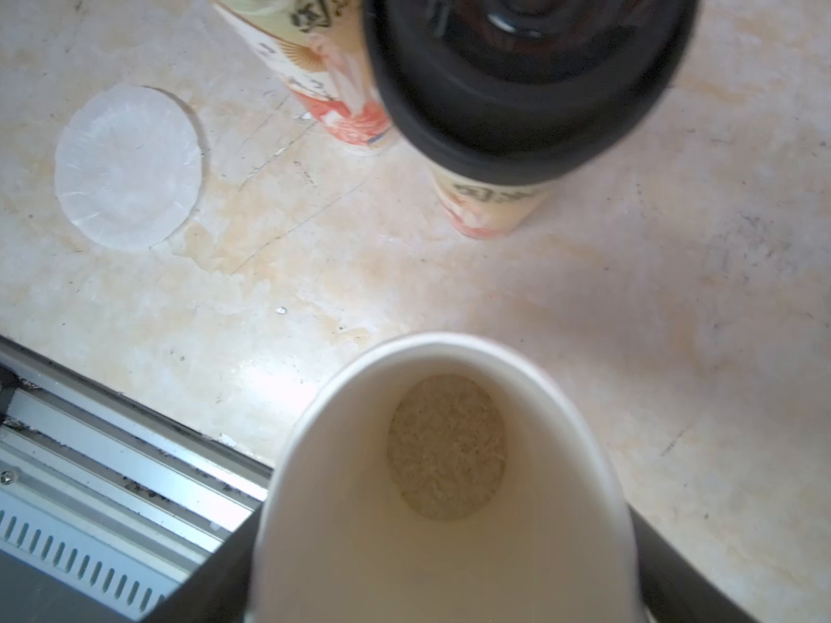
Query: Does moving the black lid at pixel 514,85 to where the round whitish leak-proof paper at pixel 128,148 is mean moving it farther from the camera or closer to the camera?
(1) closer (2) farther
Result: 2
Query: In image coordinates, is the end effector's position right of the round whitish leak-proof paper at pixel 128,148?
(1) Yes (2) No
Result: 1
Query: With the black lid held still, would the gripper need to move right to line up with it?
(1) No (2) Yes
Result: 2
